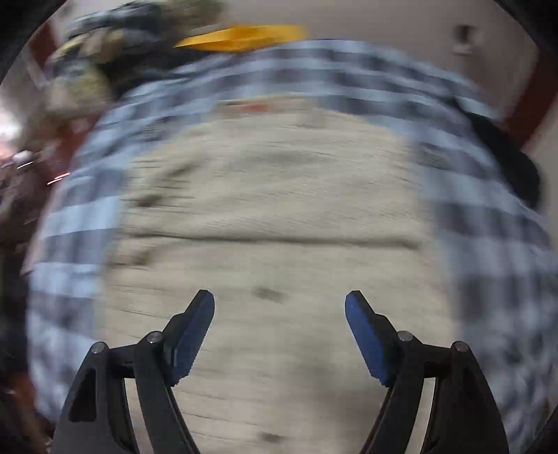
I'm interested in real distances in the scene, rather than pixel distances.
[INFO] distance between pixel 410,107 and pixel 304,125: 29.9 centimetres.
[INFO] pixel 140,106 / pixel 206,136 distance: 34.5 centimetres.
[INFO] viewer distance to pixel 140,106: 43.1 centimetres.
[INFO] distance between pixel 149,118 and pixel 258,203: 40.2 centimetres.
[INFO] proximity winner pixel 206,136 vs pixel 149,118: Pixel 206,136.
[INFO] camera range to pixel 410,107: 37.5 centimetres.
